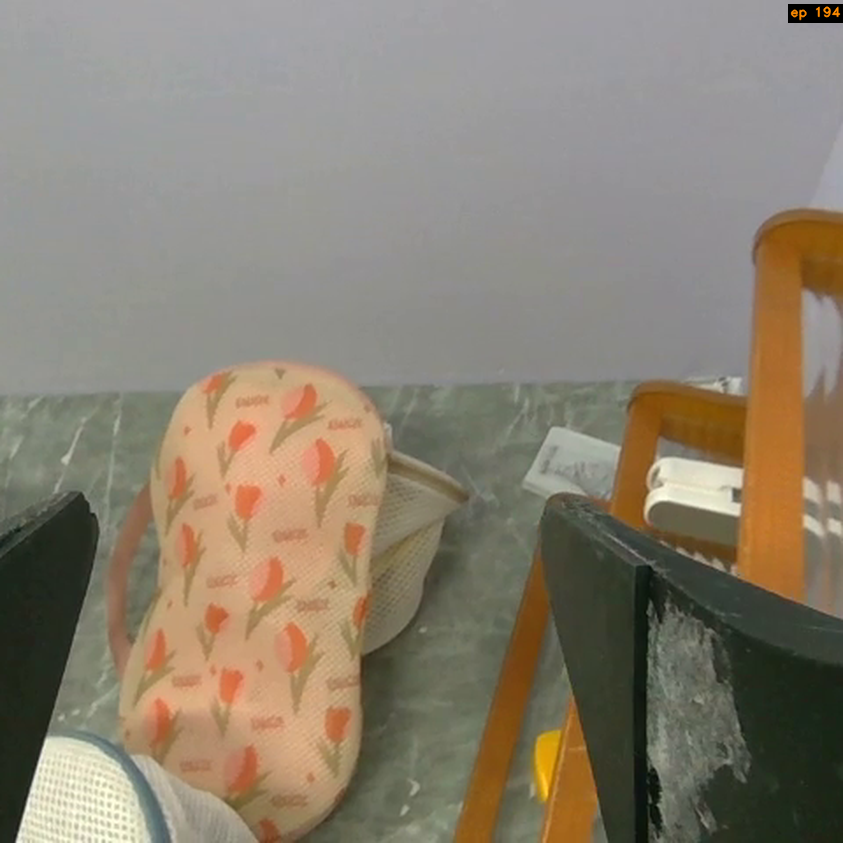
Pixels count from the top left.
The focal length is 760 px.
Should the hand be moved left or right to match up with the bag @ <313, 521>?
left
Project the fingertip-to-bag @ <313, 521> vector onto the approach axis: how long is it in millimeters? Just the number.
186
